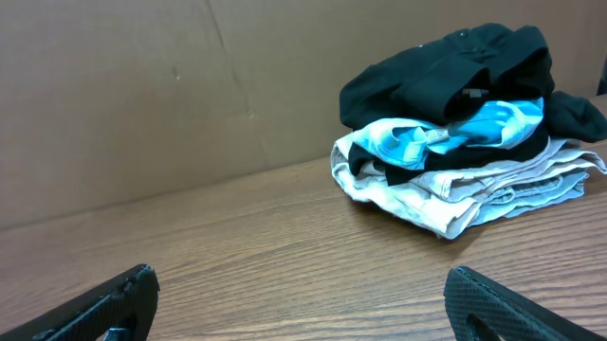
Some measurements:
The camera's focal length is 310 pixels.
Please say whether the cloth at (399, 140) lies to the right of the robot's hand. Return a boolean. Answer: True
how far forward along the gripper's axis is the cloth at (399, 140) relative to the finger tips
Answer in cm. Answer: 24.0 cm forward.
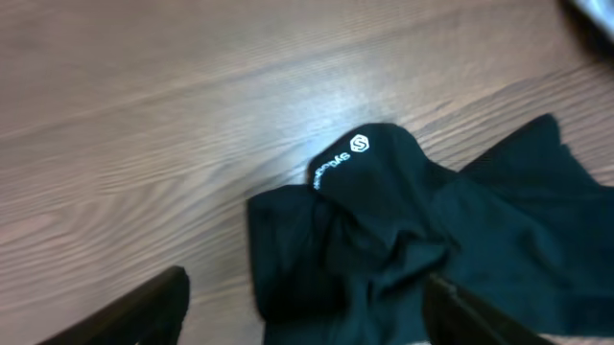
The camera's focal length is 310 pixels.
Please say whether the white logo at (359, 143) lies to the right of the robot's hand. Return a boolean. Answer: True
how far forward along the gripper's axis is the black garment at (502, 224) relative to the finger tips
Answer in cm. Answer: 19.5 cm forward.
